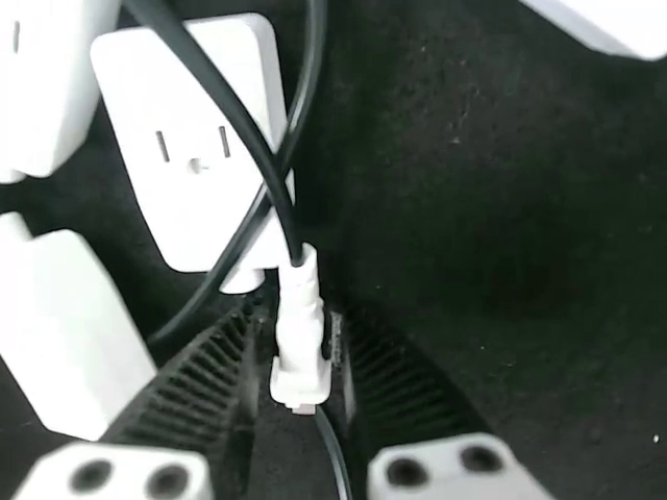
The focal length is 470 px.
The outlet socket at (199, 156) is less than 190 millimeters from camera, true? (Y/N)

Y.

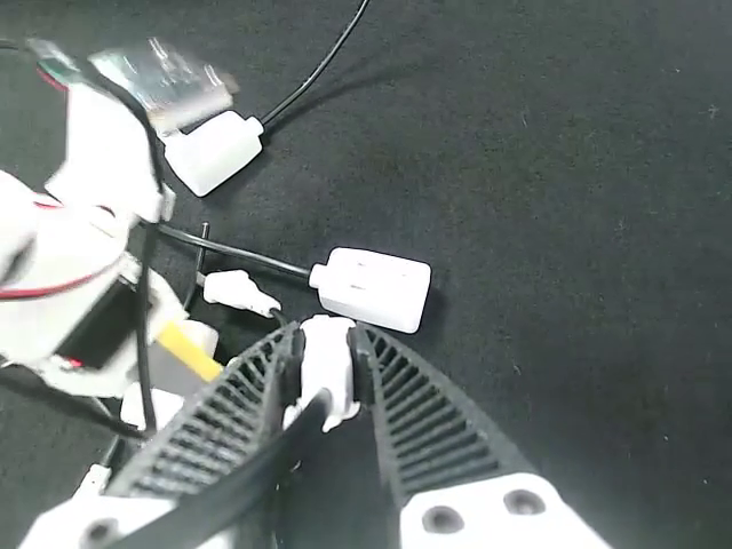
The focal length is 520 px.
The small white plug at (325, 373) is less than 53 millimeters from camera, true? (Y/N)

N.

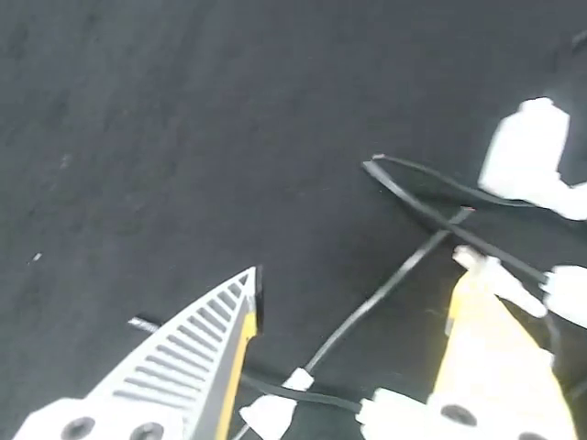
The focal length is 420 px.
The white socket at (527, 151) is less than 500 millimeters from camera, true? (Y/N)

Y.

